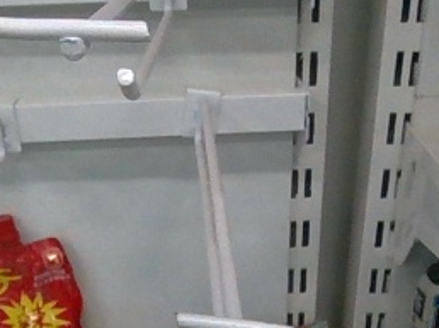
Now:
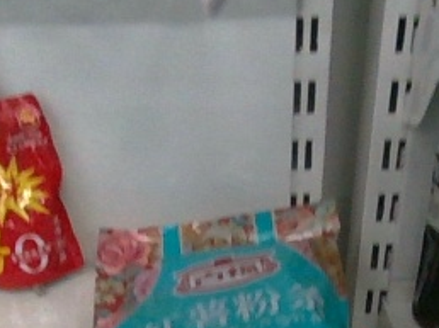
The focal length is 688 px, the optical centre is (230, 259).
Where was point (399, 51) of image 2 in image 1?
[383, 197]
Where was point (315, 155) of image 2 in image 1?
[309, 280]
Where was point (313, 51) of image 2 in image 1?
[307, 196]
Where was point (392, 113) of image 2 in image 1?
[378, 247]
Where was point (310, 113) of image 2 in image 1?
[305, 246]
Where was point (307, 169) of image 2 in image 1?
[302, 292]
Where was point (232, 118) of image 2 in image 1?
[234, 252]
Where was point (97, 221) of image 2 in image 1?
out of view
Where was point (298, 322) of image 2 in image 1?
out of view
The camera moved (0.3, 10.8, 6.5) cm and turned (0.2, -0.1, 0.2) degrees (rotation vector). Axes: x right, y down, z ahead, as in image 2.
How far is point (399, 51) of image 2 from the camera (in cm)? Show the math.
Same point in image 1: (383, 197)
Lens distortion: small
Corrected for the turn = (383, 197) rotated by (-0.2, 0.1, -0.2) degrees = (384, 199)
Parallax in y = 199 - 51 = 148 px
Pixels from centre = 199 - 259 = -60 px
Depth = (focal length * move down - pixels from centre * move ahead) / parallax = (688 * 10.8 - (-60) * 6.5) / 148 = (7430.4 - (-390)) / 148 = 7820.4 / 148 = 52.8 cm
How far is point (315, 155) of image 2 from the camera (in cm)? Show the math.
Same point in image 1: (309, 280)
Lens distortion: small
Corrected for the turn = (309, 280) rotated by (-0.2, 0.1, -0.2) degrees = (310, 282)
Parallax in y = 282 - 155 = 127 px
Pixels from centre = 282 - 259 = 23 px
Depth = (focal length * move down - pixels from centre * move ahead) / parallax = (688 * 10.8 - 23 * 6.5) / 127 = (7430.4 - 149.5) / 127 = 7280.9 / 127 = 57.3 cm
